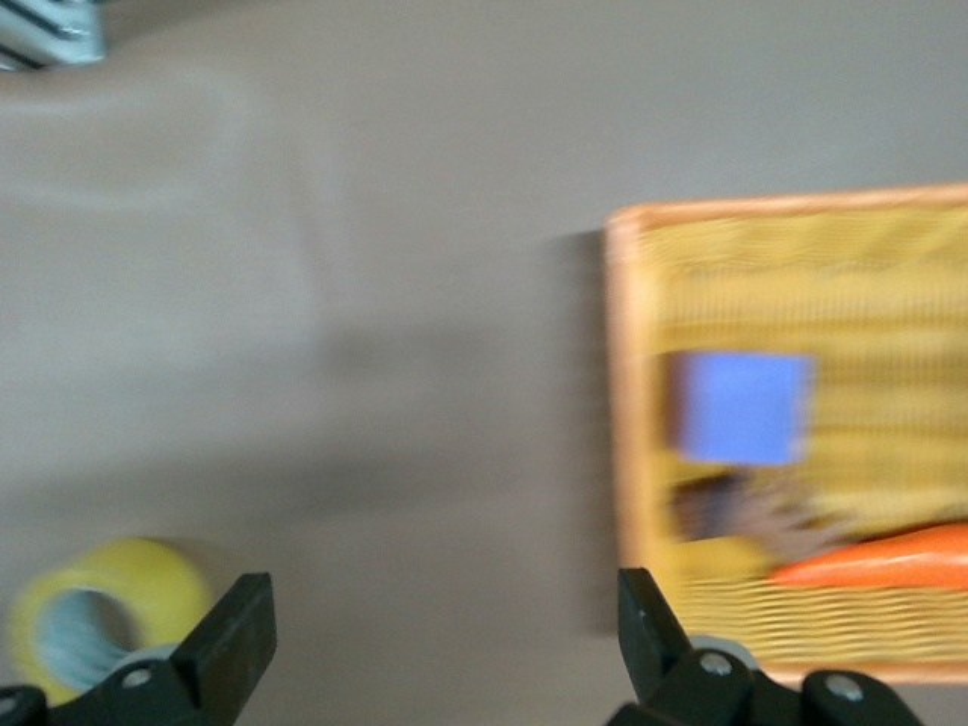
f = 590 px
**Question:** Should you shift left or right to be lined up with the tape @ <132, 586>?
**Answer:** Relative to the gripper, the tape @ <132, 586> is on the left.

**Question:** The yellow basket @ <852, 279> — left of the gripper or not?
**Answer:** Nope

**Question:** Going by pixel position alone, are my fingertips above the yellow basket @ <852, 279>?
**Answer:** Nope.

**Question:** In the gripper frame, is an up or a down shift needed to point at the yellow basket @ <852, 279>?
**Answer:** In gripper coordinates, the vertical direction toward the yellow basket @ <852, 279> is up.

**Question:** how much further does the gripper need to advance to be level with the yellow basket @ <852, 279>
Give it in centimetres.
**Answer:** The gripper's remaining advance to be level with the yellow basket @ <852, 279> is 22.3 cm.

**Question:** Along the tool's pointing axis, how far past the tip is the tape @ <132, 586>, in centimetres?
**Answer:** Looking down the gripper's axis, the fingertips are behind the tape @ <132, 586> by 19.8 cm.

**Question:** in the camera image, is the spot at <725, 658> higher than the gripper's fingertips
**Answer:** Nope.

